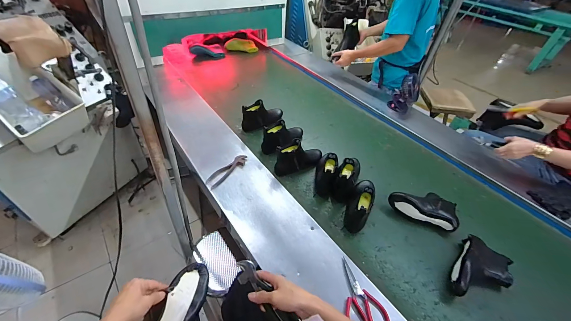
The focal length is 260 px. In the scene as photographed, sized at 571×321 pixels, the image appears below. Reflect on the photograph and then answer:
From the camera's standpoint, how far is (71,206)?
1.457 meters

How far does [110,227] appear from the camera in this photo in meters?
1.549

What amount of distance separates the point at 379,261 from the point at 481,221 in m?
0.589

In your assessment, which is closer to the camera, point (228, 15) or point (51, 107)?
point (51, 107)

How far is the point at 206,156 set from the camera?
1030 mm

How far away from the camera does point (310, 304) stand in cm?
46.8

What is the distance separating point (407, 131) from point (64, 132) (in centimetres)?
170.7

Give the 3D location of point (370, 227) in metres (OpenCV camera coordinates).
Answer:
(0.293, 0.231, 0.878)

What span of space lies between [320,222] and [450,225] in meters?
0.433

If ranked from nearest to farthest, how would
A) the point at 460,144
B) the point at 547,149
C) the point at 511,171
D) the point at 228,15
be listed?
the point at 547,149, the point at 511,171, the point at 460,144, the point at 228,15

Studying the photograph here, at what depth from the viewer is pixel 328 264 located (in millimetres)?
724

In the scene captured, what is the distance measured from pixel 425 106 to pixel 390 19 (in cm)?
78.6

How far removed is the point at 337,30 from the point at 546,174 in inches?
68.29

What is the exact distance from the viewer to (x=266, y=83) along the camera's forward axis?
1586 millimetres

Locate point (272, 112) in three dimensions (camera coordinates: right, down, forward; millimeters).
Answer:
(-67, -243, 1295)

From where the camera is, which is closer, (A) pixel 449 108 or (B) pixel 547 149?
(B) pixel 547 149

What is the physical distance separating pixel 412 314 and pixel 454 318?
0.113 metres

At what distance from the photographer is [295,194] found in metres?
0.957

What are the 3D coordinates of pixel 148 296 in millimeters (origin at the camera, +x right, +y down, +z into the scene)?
(-257, 255, 479)

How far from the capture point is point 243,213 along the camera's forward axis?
841 millimetres

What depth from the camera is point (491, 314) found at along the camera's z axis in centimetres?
69.1

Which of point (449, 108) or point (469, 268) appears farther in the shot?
point (449, 108)

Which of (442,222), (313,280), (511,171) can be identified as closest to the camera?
(313,280)
